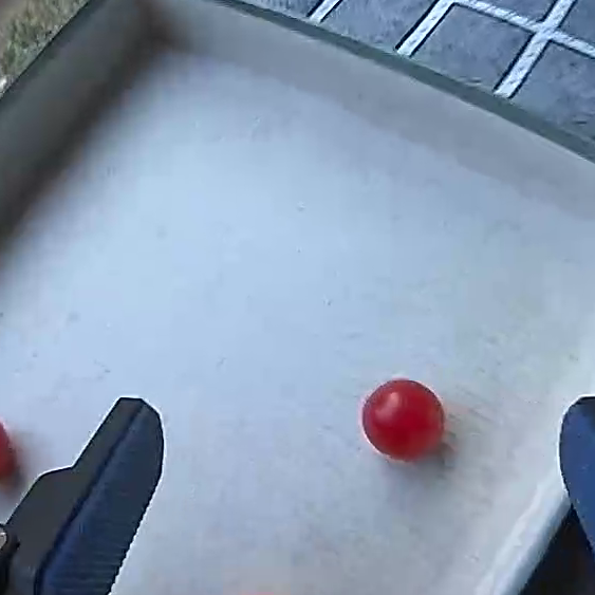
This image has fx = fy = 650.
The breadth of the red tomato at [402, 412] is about 0.020 meters.
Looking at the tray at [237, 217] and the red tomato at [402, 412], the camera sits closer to the red tomato.
